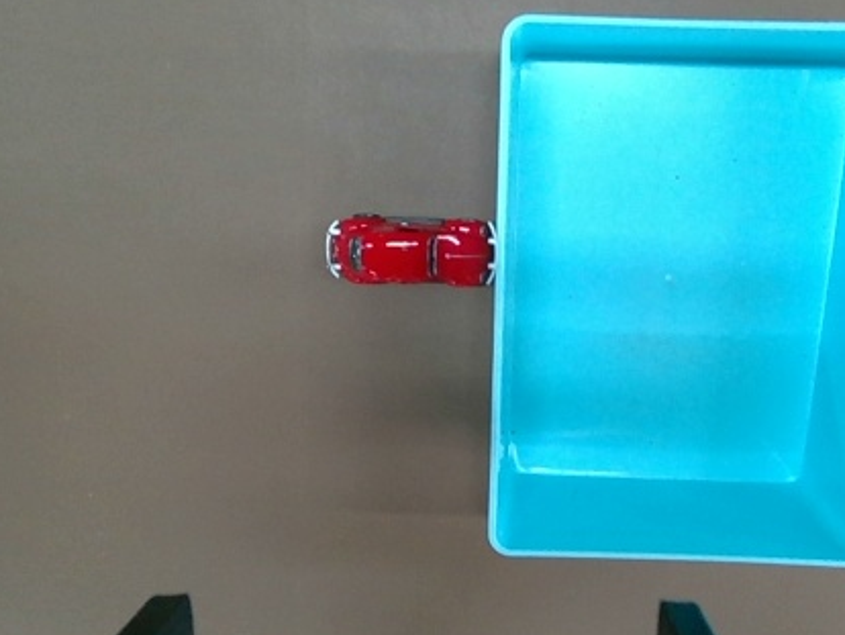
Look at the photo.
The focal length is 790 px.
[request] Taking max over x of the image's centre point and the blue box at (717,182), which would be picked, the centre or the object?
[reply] the object
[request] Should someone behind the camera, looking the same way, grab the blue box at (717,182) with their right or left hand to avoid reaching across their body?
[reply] right
